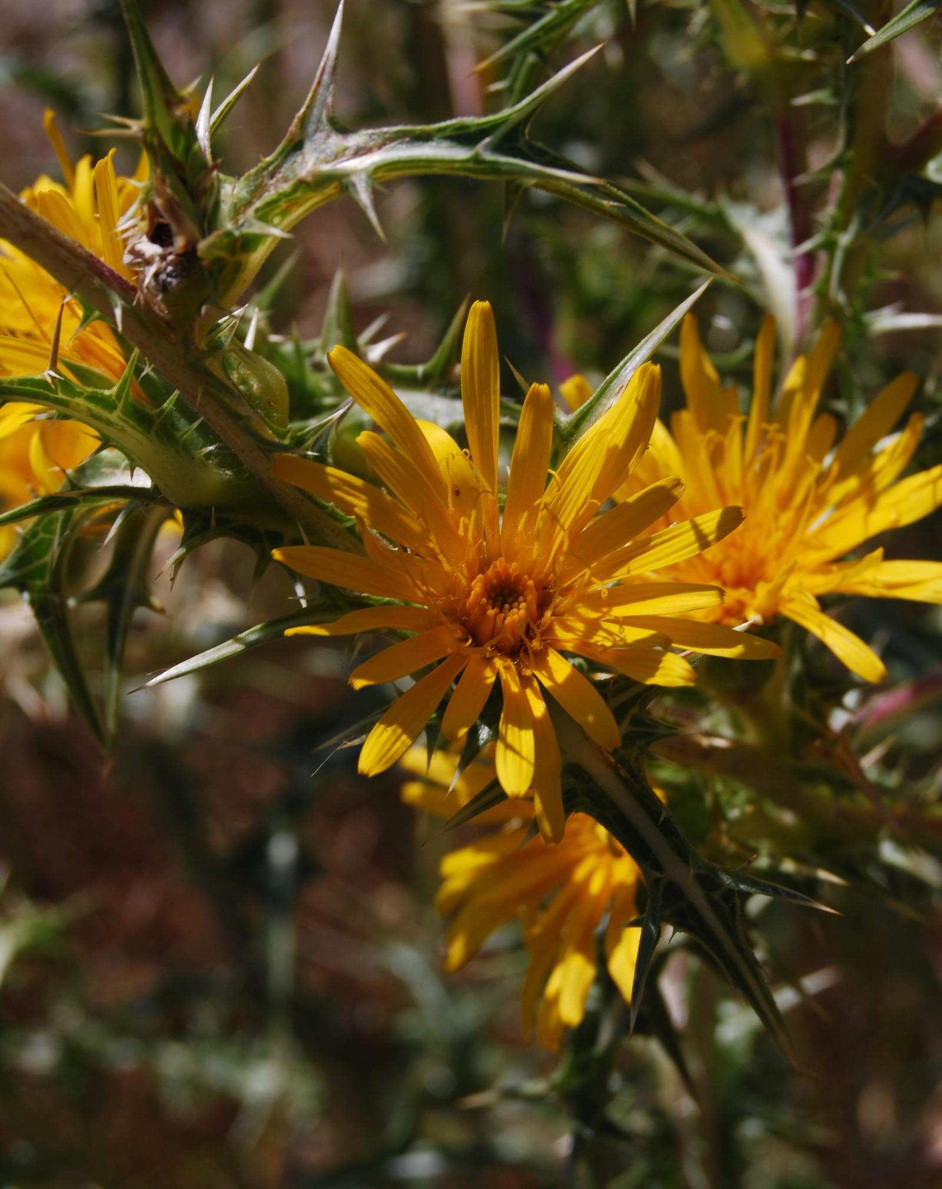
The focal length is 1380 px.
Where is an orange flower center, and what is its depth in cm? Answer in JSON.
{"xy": [502, 607], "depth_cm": 11.3}
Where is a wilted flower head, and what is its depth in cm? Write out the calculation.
Location: (533, 896)
Edge pixels: (419, 748), (626, 1000)
Size in pixels = √((626 - 419)² + (1000 - 748)²) = 326 px
Real size ≈ 2.9 cm
Depth = focal length × real size / size in pixels = 1380 × 2.9 / 326 = 12.3 cm
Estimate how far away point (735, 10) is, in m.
0.13
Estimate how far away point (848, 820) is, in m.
0.12
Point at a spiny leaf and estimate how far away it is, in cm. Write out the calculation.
Location: (403, 156)
Edge pixels: (225, 185), (685, 238)
Size in pixels = √((685 - 225)² + (238 - 185)²) = 463 px
Real size ≈ 3.5 cm
Depth = focal length × real size / size in pixels = 1380 × 3.5 / 463 = 10.4 cm
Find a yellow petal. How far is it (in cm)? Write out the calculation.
Location: (483, 408)
Edge pixels: (476, 301), (490, 553)
Size in pixels = √((490 - 476)² + (553 - 301)²) = 252 px
Real size ≈ 2.0 cm
Depth = focal length × real size / size in pixels = 1380 × 2.0 / 252 = 11.0 cm
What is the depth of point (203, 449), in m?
0.10
